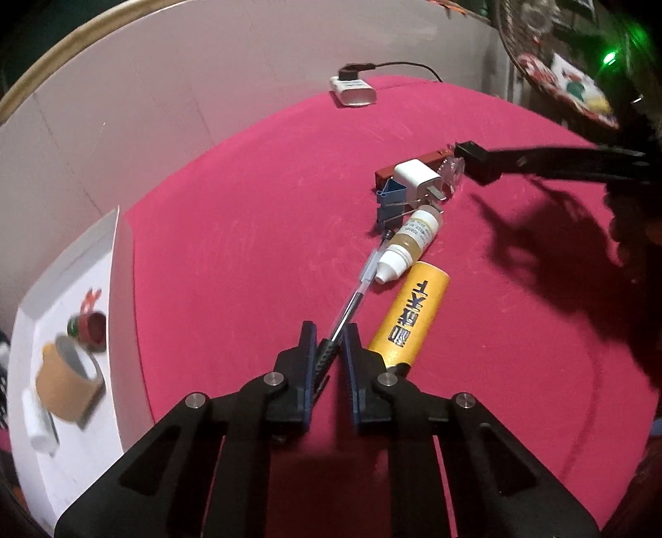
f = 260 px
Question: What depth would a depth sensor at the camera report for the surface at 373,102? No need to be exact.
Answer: 32 centimetres

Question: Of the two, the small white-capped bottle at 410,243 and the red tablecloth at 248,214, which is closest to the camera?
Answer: The small white-capped bottle

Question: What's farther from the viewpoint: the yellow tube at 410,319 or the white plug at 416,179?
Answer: The white plug

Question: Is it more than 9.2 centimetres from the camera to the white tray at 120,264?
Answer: Yes

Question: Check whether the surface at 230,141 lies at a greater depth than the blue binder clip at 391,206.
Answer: Yes

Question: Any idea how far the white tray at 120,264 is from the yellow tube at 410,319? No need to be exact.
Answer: 22 centimetres

